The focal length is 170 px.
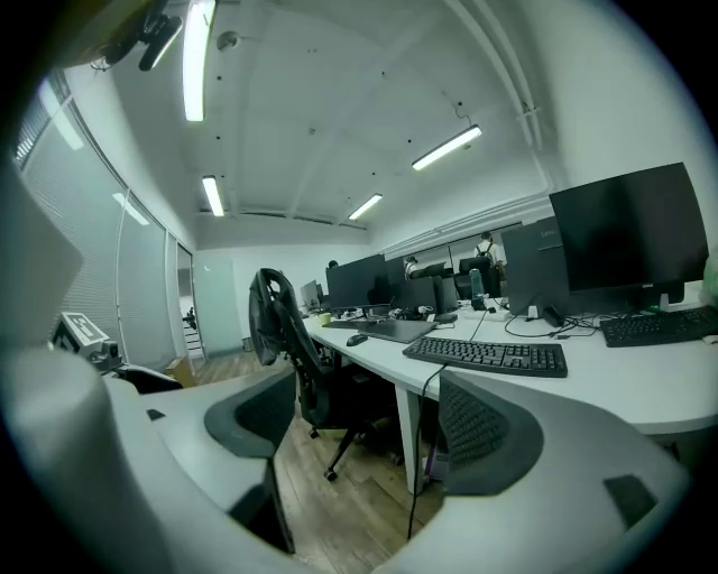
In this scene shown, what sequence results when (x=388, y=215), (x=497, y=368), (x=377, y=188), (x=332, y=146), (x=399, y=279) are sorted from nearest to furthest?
(x=497, y=368)
(x=399, y=279)
(x=332, y=146)
(x=377, y=188)
(x=388, y=215)

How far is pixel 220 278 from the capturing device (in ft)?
10.570

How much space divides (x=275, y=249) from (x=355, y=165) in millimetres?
2739

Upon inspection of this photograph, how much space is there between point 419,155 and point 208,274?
5.175m

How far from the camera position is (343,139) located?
2.296m

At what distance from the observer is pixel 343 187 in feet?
11.925

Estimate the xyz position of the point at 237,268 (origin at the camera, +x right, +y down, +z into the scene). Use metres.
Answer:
(-2.910, -0.435, 3.449)

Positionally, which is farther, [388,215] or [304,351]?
[388,215]

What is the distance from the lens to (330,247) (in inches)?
189.19

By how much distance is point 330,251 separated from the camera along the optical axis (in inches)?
188.33

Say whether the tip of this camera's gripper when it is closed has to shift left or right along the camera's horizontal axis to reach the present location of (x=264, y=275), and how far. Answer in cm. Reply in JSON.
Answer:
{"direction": "left", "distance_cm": 42.1}

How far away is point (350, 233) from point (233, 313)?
394.0 centimetres

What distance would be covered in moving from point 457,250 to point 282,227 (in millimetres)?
4448

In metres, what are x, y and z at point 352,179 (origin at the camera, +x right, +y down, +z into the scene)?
(-0.186, -2.391, 3.402)

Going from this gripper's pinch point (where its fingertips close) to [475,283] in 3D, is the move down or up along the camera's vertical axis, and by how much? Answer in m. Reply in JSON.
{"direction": "up", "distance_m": 0.082}

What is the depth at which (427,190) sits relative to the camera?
11.164ft

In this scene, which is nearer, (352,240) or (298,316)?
(298,316)

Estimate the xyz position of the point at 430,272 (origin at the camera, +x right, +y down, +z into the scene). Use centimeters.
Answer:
(75.2, -15.3, 176.4)

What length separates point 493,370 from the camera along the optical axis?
310 mm

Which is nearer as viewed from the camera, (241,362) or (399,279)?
(399,279)

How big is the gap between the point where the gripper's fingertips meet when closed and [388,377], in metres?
0.460

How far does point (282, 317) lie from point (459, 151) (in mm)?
4010

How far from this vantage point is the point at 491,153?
209.1 centimetres

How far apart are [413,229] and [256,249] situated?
12.938ft

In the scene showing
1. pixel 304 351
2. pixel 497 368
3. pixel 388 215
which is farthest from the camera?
pixel 388 215

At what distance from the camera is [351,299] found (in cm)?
130.7

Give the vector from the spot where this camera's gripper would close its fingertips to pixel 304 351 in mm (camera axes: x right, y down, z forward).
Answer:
(-229, 216, 554)
